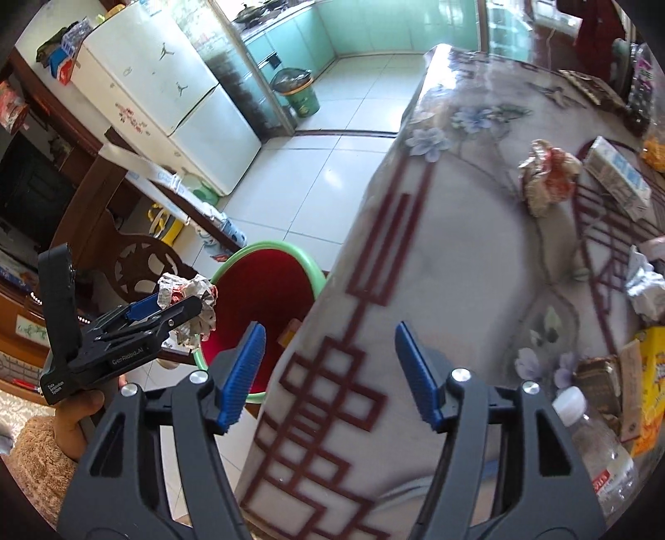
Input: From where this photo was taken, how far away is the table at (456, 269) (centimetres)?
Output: Around 21 centimetres.
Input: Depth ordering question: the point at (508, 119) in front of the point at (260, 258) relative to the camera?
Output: Yes.
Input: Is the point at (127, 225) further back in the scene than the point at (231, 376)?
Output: Yes.
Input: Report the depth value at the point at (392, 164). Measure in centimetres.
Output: Around 29 centimetres.
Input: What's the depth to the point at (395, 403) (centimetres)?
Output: Around 18 centimetres.
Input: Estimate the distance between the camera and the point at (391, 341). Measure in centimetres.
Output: Around 21 centimetres.
